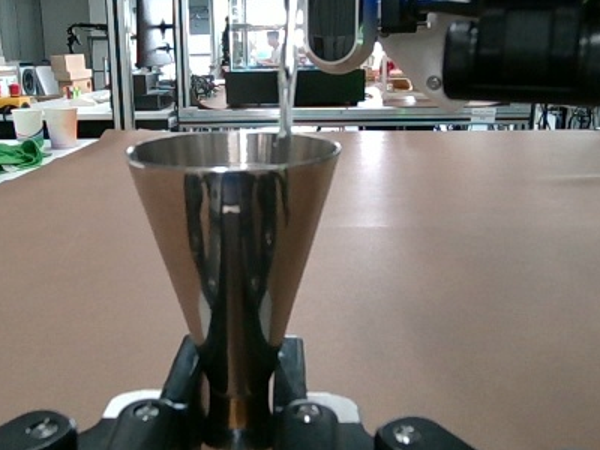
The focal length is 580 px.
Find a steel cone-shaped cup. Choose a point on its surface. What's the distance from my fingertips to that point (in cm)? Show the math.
Where the fingertips would meet: at (241, 391), depth: about 16.4 cm
Steel cone-shaped cup: at (231, 198), depth: about 11.2 cm
Forward = object depth - fingertip depth = 11.2 - 16.4 = -5.2 cm
Right of the fingertips: about 0.2 cm
Down from the fingertips: about -5.7 cm
Total distance = sqrt(forward^2 + right^2 + down^2) = sqrt((-5.2)^2 + 0.2^2 + (-5.7)^2) = 7.7 cm
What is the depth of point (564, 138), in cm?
119.8
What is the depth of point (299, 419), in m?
0.117
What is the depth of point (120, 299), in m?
0.453
